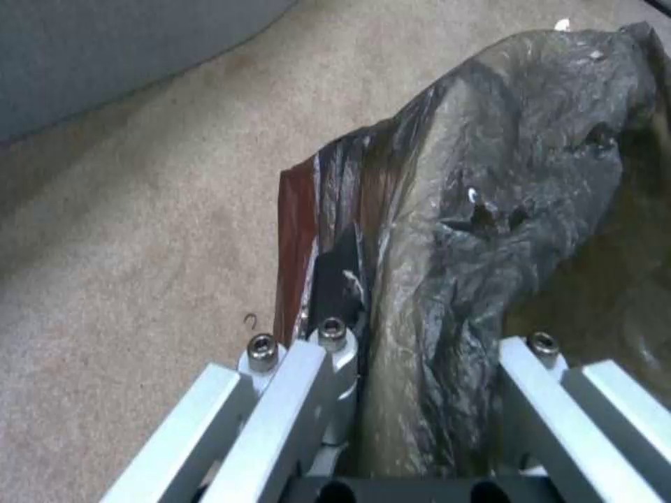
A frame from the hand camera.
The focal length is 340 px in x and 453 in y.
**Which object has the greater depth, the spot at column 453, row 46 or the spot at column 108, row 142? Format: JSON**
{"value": "spot at column 453, row 46"}

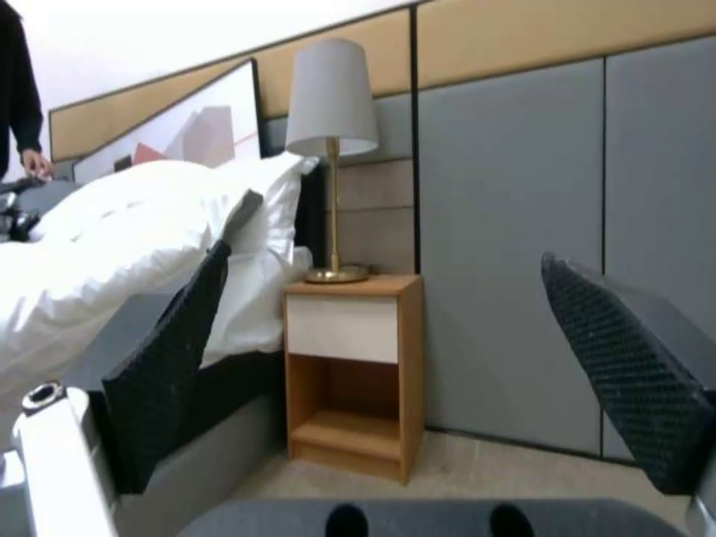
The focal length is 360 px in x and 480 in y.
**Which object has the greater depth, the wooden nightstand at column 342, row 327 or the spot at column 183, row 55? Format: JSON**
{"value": "spot at column 183, row 55"}

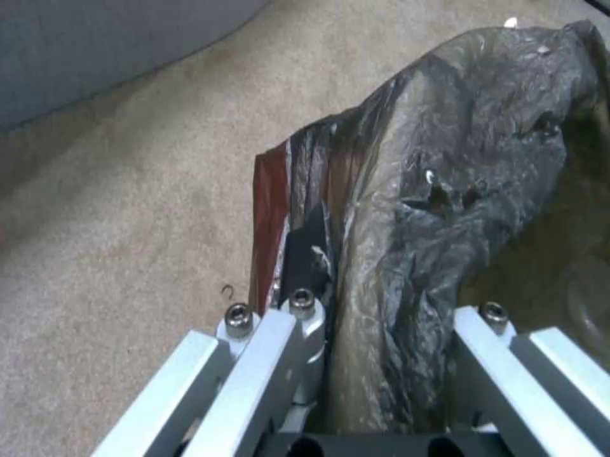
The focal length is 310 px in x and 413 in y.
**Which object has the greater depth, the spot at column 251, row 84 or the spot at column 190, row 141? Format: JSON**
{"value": "spot at column 251, row 84"}

